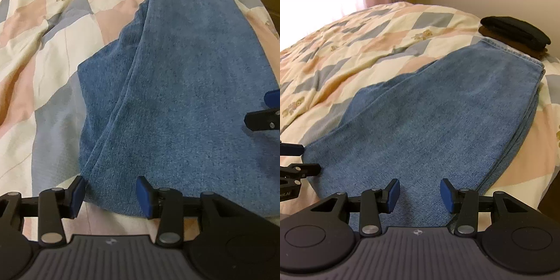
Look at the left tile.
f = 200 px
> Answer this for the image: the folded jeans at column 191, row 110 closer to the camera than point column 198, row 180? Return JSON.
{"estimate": false}
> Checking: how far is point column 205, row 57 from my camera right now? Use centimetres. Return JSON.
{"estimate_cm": 24.2}
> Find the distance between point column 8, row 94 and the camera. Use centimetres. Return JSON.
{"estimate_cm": 26.4}
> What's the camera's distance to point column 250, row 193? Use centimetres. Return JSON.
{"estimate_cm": 17.2}
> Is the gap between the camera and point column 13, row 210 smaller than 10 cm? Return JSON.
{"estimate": true}
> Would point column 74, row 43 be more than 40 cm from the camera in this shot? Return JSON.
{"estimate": false}
